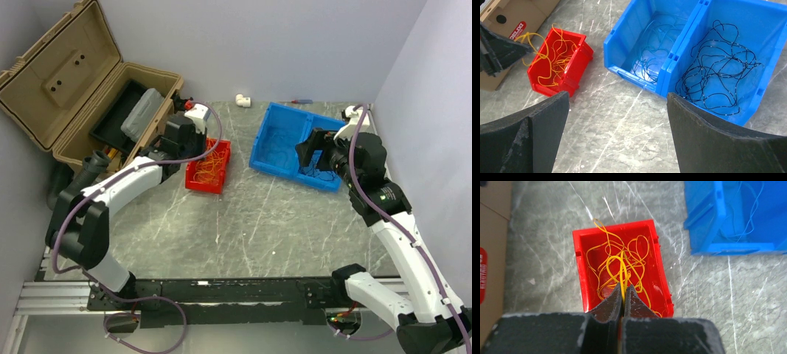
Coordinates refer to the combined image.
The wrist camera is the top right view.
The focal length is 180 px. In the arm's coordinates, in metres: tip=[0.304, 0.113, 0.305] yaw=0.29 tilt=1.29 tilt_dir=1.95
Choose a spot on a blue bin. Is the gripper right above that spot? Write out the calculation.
Blue bin: pixel (624, 35)
Where the gripper would land: (660, 131)
Gap right in the image ≈ -0.060 m
Gap up in the image ≈ 0.215 m
Image right, in the arm's axes = (cos(yaw), sin(yaw)) = (cos(0.29), sin(0.29)) = (0.958, 0.286)
Image up, in the arm's axes = (-sin(yaw), cos(yaw)) = (-0.286, 0.958)
Move = gap right × image right + gap up × image up = -0.060 × (0.958, 0.286) + 0.215 × (-0.286, 0.958) = (-0.119, 0.189) m
Goal = tip + move = (0.304, 0.113) + (-0.119, 0.189) = (0.185, 0.302) m
Distance to move = √((-0.119)² + 0.189²) = 0.223 m
Lined up (within 0.02 m)? 0.223 ≥ 0.02, so no
